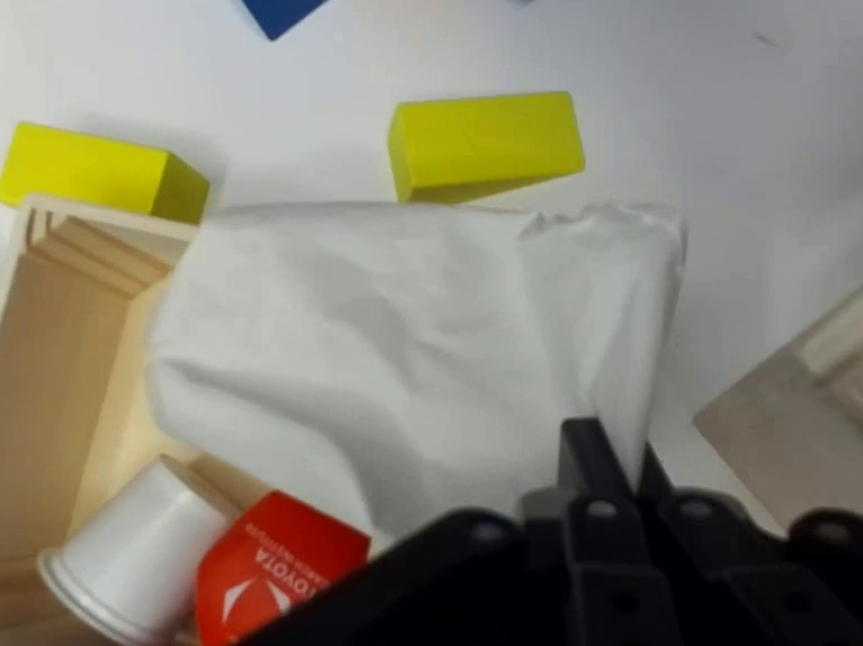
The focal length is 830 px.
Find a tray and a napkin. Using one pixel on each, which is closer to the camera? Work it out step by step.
Tray: at (7, 427), depth ≈ 24.5 cm
Napkin: at (409, 347), depth ≈ 16.7 cm
Depths: 16.7 < 24.5
Closer: napkin
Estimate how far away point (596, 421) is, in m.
0.16
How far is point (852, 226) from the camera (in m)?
0.26
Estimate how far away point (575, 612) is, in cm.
9.6
